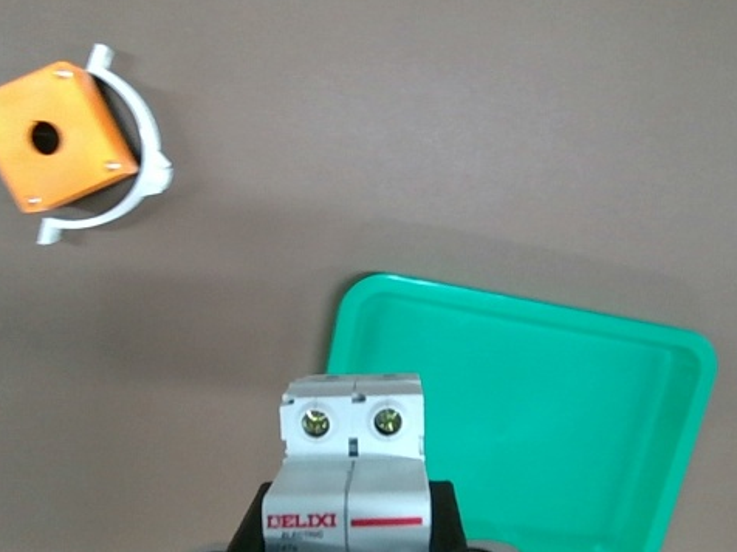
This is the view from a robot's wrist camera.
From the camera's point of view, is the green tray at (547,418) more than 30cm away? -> Yes.
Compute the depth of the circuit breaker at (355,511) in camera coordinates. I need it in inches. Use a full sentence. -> The range from the camera to the circuit breaker at (355,511) is 5.0in.
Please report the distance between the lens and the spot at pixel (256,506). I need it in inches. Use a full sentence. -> The camera is separated from the spot at pixel (256,506) by 5.6in.
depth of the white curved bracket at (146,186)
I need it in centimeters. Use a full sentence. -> Relative to the camera, the white curved bracket at (146,186) sits at a depth of 45.6cm.
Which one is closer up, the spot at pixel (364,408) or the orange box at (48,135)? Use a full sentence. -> The nearer to the camera, of the spot at pixel (364,408) and the orange box at (48,135), is the spot at pixel (364,408).
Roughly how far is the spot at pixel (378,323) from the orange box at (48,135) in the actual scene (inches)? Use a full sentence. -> The estimated distance from the orange box at (48,135) to the spot at pixel (378,323) is 10.8in.
